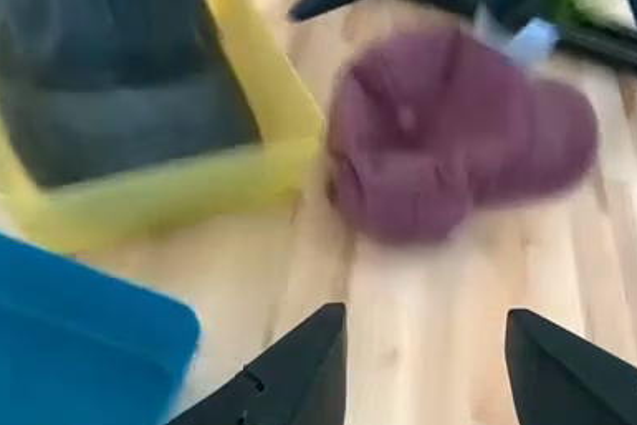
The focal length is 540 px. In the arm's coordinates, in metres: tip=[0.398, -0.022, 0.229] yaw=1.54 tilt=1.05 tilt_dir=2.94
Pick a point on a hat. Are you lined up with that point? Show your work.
Hat: at (459, 134)
Going straight down, the gripper lands: below the picture
Gap right in the picture ≈ 0.101 m
Gap up in the picture ≈ 0.282 m
Picture right, in the arm's axes = (cos(yaw), sin(yaw)) = (cos(1.54), sin(1.54)) = (0.031, 1.000)
Picture up, in the arm's axes = (-sin(yaw), cos(yaw)) = (-1.000, 0.031)
Move = gap right × picture right + gap up × picture up = 0.101 × (0.031, 1.000) + 0.282 × (-1.000, 0.031) = (-0.279, 0.110) m
Goal = tip + move = (0.398, -0.022) + (-0.279, 0.110) = (0.119, 0.088) m
Distance to move = √((-0.279)² + 0.110²) = 0.300 m
Lined up (within 0.02 m)? 0.300 ≥ 0.02, so no
